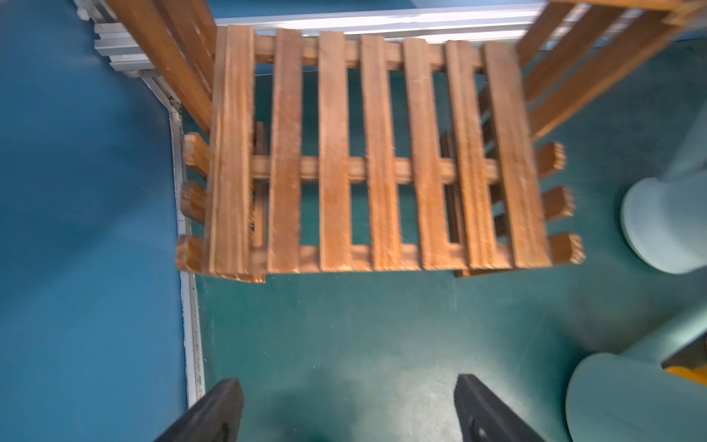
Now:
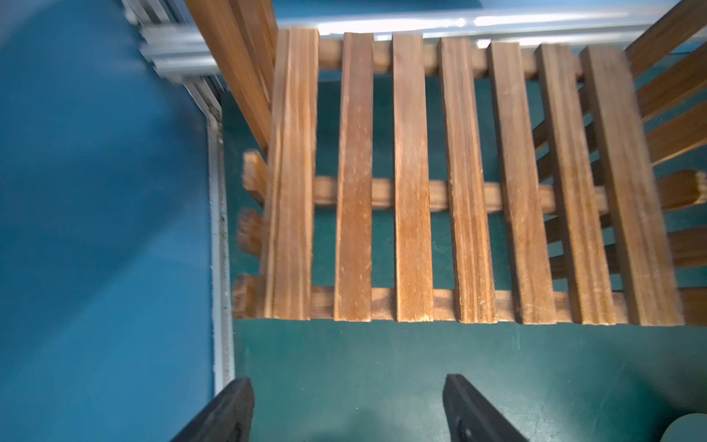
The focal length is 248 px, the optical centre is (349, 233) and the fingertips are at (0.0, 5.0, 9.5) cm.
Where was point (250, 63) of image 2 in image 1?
[184, 58]
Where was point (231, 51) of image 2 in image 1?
[160, 47]
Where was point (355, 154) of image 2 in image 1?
[285, 135]
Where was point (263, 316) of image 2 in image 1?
[208, 271]
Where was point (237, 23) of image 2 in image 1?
[165, 22]
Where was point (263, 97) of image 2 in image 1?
[202, 87]
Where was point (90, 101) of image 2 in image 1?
[47, 91]
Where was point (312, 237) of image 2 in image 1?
[248, 205]
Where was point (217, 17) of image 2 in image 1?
[140, 17]
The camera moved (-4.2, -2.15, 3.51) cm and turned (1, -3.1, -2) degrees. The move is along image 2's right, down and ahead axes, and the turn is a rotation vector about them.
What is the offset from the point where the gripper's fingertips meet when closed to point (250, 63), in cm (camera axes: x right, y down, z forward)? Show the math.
In image 1: (184, 58)
Lens distortion: small
With the camera's turn undone = (184, 58) rotated by (-1, 3.1, 2) degrees = (210, 65)
Parallax in x = 210 − 250 = -40 px
Pixels from centre = 210 − 349 = -139 px
Depth = (focal length × move right − pixels from centre × move ahead) / parallax = (248 × (-4.2) − (-139) × 3.51) / (-40) = (-1041.6 − (-487.89)) / (-40) = -553.71 / (-40) = 13.8 cm
Right of the camera ≈ -5.5 cm
Down from the camera ≈ -8.9 cm
From the fingertips = (right, down, depth) − fingertips = (-5.5, -8.9, 13.8) − (0.0, 5.0, 9.5) = (-5.5, -13.9, 4.3) cm
Between the fingers? no
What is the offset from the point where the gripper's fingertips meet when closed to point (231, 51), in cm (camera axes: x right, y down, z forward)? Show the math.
In image 1: (160, 47)
Lens distortion: small
With the camera's turn undone = (160, 47) rotated by (-1, 3.1, 2) degrees = (189, 55)
Parallax in x = 189 − 231 = -42 px
Pixels from centre = 189 − 349 = -160 px
Depth = (focal length × move right − pixels from centre × move ahead) / parallax = (248 × (-4.2) − (-160) × 3.51) / (-42) = (-1041.6 − (-561.6)) / (-42) = -480 / (-42) = 11.4 cm
Right of the camera ≈ -5.4 cm
Down from the camera ≈ -7.9 cm
From the fingertips = (right, down, depth) − fingertips = (-5.4, -7.9, 11.4) − (0.0, 5.0, 9.5) = (-5.4, -12.9, 1.9) cm
Between the fingers? no
